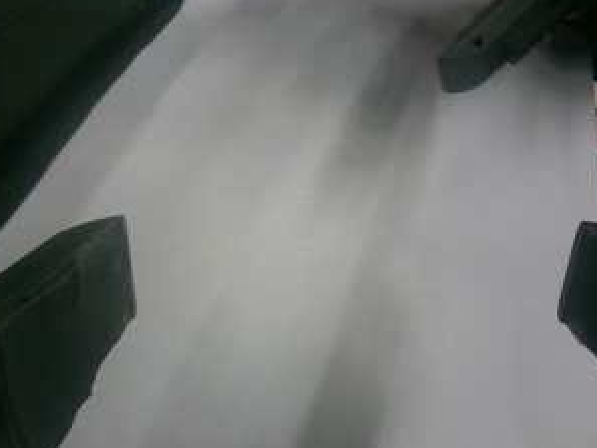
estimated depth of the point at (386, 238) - 16.5 centimetres.
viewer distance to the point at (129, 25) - 17.9 centimetres.
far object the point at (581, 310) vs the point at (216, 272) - The point at (216, 272).
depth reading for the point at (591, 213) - 20.3 centimetres.
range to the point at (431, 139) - 20.0 centimetres.
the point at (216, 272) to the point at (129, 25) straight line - 11.3 centimetres.
